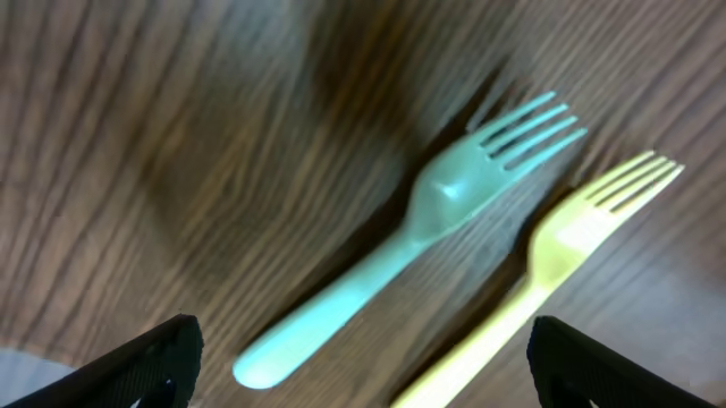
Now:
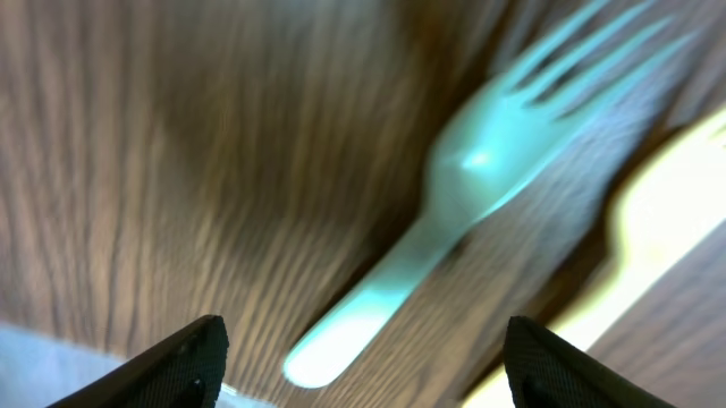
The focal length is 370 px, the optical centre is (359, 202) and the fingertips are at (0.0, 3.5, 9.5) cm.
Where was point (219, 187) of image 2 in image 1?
[221, 185]
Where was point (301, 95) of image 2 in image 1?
[318, 121]
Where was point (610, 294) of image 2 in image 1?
[520, 305]
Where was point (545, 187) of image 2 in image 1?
[482, 220]
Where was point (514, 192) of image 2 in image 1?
[466, 220]
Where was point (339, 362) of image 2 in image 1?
[291, 361]
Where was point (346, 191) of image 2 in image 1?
[335, 204]
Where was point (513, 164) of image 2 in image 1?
[472, 197]
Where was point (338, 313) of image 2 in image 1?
[303, 312]
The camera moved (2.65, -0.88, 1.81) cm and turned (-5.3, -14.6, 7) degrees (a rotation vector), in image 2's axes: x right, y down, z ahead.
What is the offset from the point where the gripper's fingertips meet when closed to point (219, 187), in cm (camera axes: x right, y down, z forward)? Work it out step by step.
Same point in image 1: (221, 185)
Lens distortion: small
Corrected for the turn = (221, 185) rotated by (5.3, 14.6, -7) degrees = (317, 163)
Disparity in x = 317 - 219 = 98 px
Pixels from centre = 317 - 359 = -42 px
Depth = (focal length · move right - pixels from centre · move ahead) / disparity = (370 · 2.65 - (-42) · 1.81) / 98 = (980.5 - (-76.02)) / 98 = 1056.52 / 98 = 10.8 cm
Right of the camera = (x - centre x) · depth / focal length = (219 - 359) · 10.8 / 370 = -4.1 cm
Down from the camera = (y - centre y) · depth / focal length = (187 - 202) · 10.8 / 370 = -0.4 cm
Offset = (right, down, depth) - fingertips = (-4.1, -0.4, 10.8) - (0.0, 3.5, 9.5) = (-4.1, -3.9, 1.3) cm
Between the fingers? no
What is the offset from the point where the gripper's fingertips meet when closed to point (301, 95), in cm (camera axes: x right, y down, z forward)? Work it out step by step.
Same point in image 1: (318, 121)
Lens distortion: small
Corrected for the turn = (318, 121) rotated by (5.3, 14.6, -7) degrees = (401, 84)
Disparity in x = 401 - 301 = 100 px
Pixels from centre = 401 - 359 = 42 px
Depth = (focal length · move right - pixels from centre · move ahead) / disparity = (370 · 2.65 - 42 · 1.81) / 100 = (980.5 - 76.02) / 100 = 904.48 / 100 = 9.0 cm
Right of the camera = (x - centre x) · depth / focal length = (301 - 359) · 9.0 / 370 = -1.4 cm
Down from the camera = (y - centre y) · depth / focal length = (95 - 202) · 9.0 / 370 = -2.6 cm
Offset = (right, down, depth) - fingertips = (-1.4, -2.6, 9.0) - (0.0, 3.5, 9.5) = (-1.4, -6.1, -0.5) cm
Between the fingers? no
